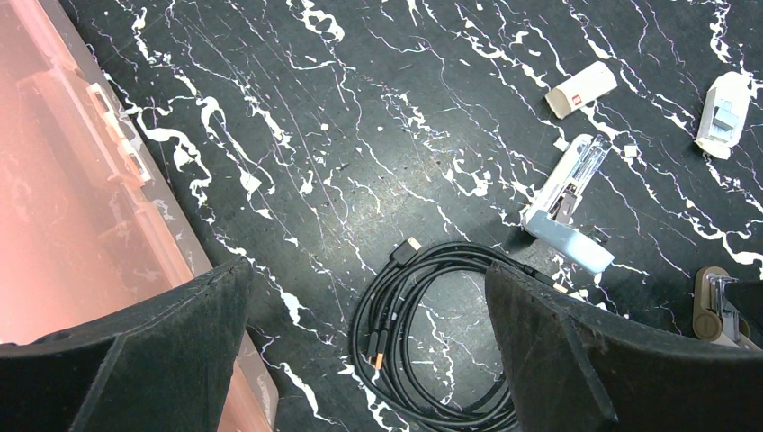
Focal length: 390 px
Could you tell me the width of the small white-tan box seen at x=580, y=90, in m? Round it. approximately 0.03 m
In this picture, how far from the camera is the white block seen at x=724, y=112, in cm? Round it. approximately 36 cm
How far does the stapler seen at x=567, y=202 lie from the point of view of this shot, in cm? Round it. approximately 32 cm
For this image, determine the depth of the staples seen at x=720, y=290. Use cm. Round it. approximately 33 cm
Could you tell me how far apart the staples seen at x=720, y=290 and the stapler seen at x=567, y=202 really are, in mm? approximately 159 mm
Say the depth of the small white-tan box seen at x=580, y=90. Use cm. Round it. approximately 34 cm
